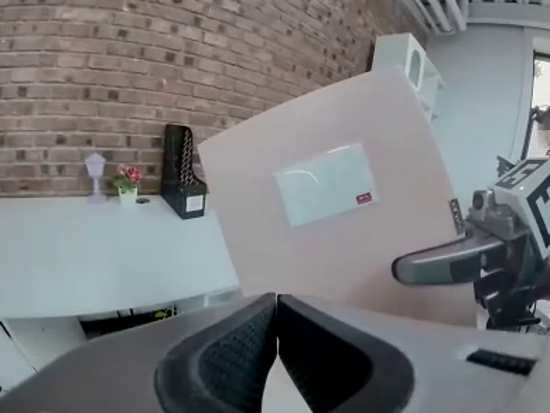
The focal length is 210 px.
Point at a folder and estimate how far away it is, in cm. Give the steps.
Pixel: (332, 208)
Opposite edges: (282, 200), (369, 170)
Apparent size = √((369 - 282)² + (200 - 170)²) = 92 px
Actual size ≈ 8.6 cm
Depth = focal length × actual size / apparent size = 210 × 8.6 / 92 = 19.6 cm
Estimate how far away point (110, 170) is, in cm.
73.9
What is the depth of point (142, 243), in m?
0.539
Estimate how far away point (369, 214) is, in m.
0.184
